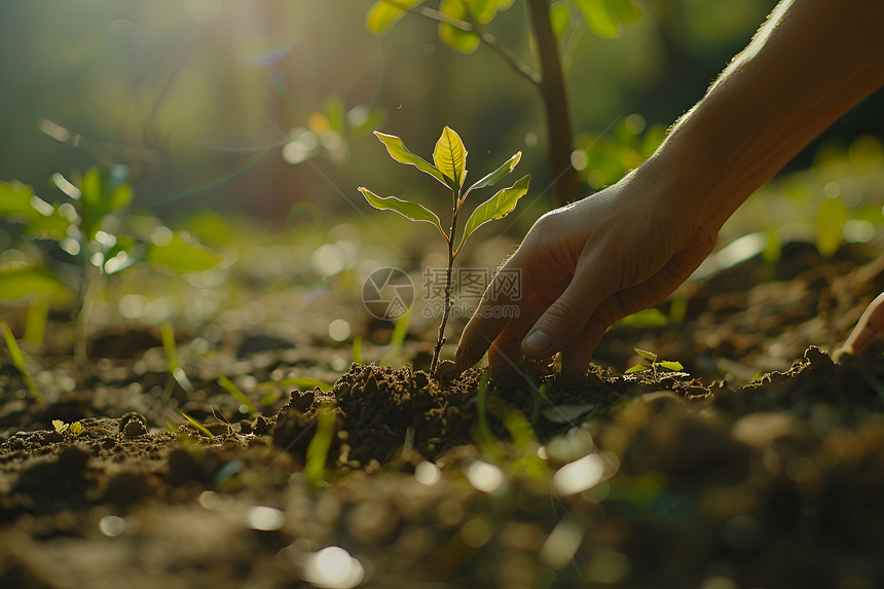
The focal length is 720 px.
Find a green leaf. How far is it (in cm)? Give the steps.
Pixel: (403, 209)
Endpoints: (359, 190), (447, 235)
Apparent size = √((447 − 359)² + (235 − 190)²) = 99 px
Actual size ≈ 5.8 cm
Depth = focal length × actual size / apparent size = 720 × 5.8 / 99 = 42.2 cm
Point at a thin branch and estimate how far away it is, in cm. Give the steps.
Pixel: (483, 39)
Endpoints: (408, 8), (542, 78)
Apparent size = √((542 − 408)² + (78 − 8)²) = 151 px
Actual size ≈ 11.6 cm
Depth = focal length × actual size / apparent size = 720 × 11.6 / 151 = 55.3 cm
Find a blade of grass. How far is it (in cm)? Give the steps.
Pixel: (320, 446)
Endpoints: (311, 484), (328, 404)
Apparent size = √((328 − 311)² + (484 − 404)²) = 82 px
Actual size ≈ 4.1 cm
Depth = focal length × actual size / apparent size = 720 × 4.1 / 82 = 36.0 cm
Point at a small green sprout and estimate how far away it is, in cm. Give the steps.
Pixel: (453, 182)
Endpoints: (435, 371), (445, 129)
Apparent size = √((445 − 435)² + (371 − 129)²) = 242 px
Actual size ≈ 14.1 cm
Depth = focal length × actual size / apparent size = 720 × 14.1 / 242 = 42.0 cm
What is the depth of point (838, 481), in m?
0.265
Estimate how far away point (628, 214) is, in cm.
44.3
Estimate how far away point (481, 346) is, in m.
0.478
